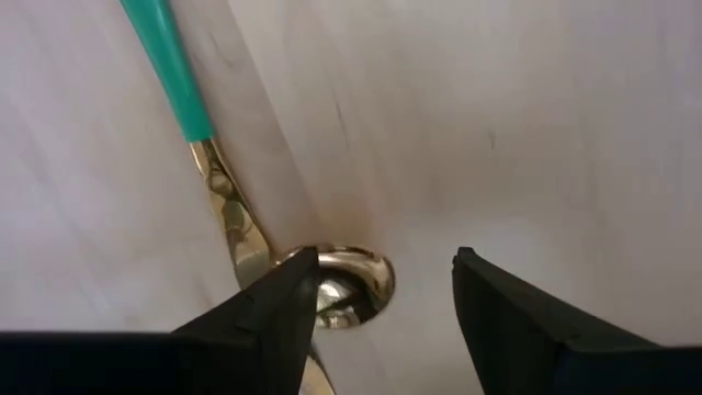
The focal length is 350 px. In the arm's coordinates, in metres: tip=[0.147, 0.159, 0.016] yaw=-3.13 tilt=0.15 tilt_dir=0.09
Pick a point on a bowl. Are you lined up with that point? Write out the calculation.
Bowl: at (328, 288)
Where the gripper would land: (391, 224)
Error right in the picture ≈ -0.021 m
Error up in the picture ≈ -0.018 m
Picture right, in the arm's axes = (cos(yaw), sin(yaw)) = (cos(-3.13), sin(-3.13)) = (-1.000, -0.012)
Picture up, in the arm's axes = (-sin(yaw), cos(yaw)) = (0.012, -1.000)
Move = error right × picture right + error up × picture up = -0.021 × (-1.000, -0.012) + (-0.018) × (0.012, -1.000) = (0.021, 0.018) m
New position = tip + move = (0.147, 0.159) + (0.021, 0.018) = (0.168, 0.177) m
Distance to move = √(0.021² + 0.018²) = 0.028 m
Lined up (within 0.02 m)? 0.028 ≥ 0.02, so no
